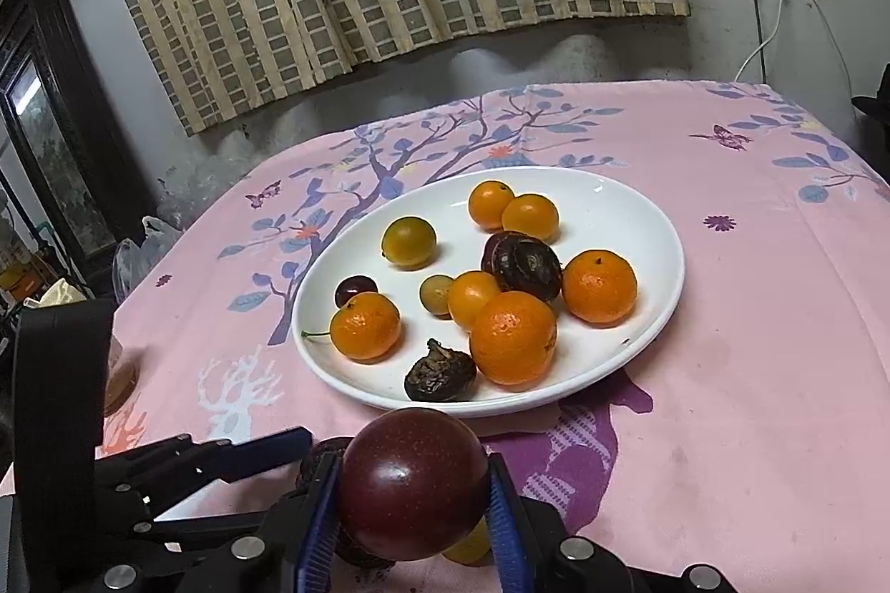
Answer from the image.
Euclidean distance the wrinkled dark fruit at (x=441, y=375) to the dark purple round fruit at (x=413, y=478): 12 centimetres
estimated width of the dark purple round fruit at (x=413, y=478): 4 centimetres
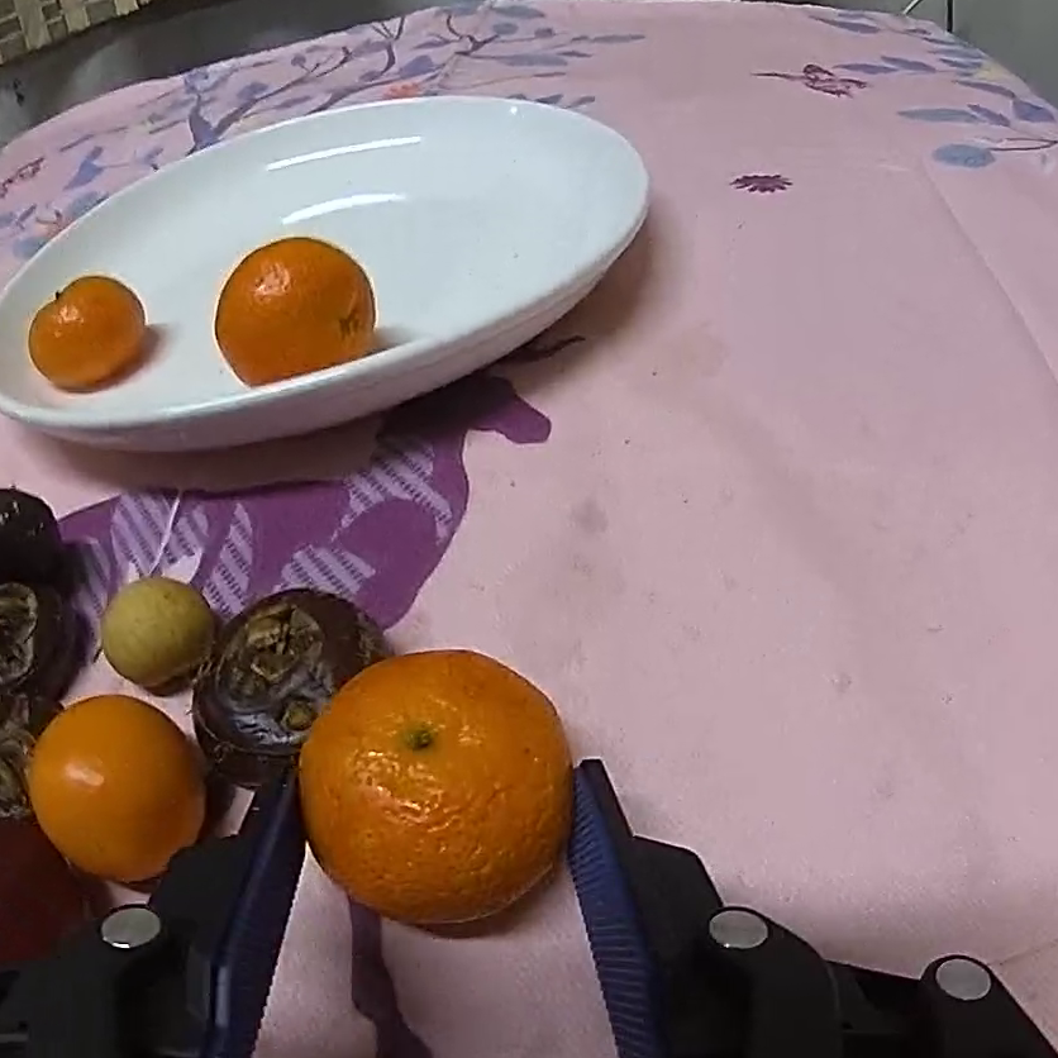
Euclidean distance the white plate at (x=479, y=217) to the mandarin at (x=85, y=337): 16 centimetres
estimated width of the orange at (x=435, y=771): 4 centimetres
